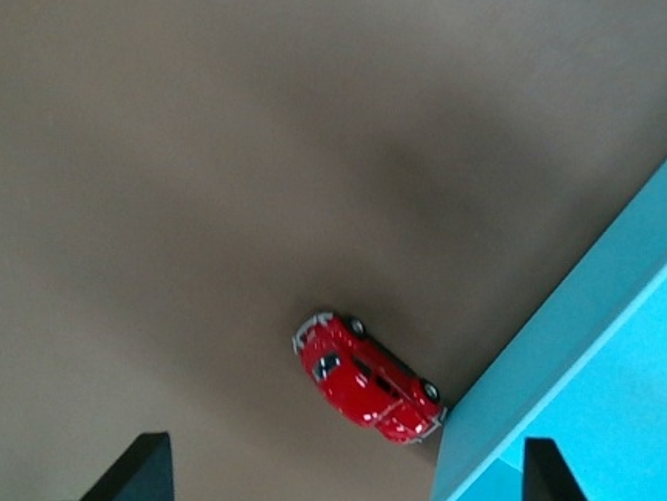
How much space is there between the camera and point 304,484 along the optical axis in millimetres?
470

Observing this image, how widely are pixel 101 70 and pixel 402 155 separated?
192 millimetres

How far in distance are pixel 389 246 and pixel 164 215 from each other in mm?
150

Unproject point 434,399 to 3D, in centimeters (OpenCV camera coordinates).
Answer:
(7.0, 10.2, 40.7)

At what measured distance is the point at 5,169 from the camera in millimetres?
417

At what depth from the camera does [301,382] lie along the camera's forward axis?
43.6cm

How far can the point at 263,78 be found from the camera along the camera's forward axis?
358mm

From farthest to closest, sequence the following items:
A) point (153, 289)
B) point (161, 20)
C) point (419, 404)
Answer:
1. point (153, 289)
2. point (419, 404)
3. point (161, 20)

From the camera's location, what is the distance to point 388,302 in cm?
39.8

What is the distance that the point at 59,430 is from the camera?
497 millimetres

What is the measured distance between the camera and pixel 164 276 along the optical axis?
424mm

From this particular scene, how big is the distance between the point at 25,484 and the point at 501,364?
41.0 cm

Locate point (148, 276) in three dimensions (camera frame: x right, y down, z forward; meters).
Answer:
(-0.126, 0.017, 0.426)

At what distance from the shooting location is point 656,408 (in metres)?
0.387

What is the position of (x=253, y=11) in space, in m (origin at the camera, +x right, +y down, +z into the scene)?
(-0.045, -0.137, 0.345)

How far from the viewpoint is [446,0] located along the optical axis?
1.055 ft

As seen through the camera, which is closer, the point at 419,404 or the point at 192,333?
the point at 419,404

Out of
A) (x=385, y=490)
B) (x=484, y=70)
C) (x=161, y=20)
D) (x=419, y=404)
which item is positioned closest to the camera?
(x=484, y=70)

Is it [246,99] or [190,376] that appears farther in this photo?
[190,376]

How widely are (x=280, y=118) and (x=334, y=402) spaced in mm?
184

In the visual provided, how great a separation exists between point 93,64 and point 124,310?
0.169 meters

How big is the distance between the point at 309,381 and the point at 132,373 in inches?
5.29
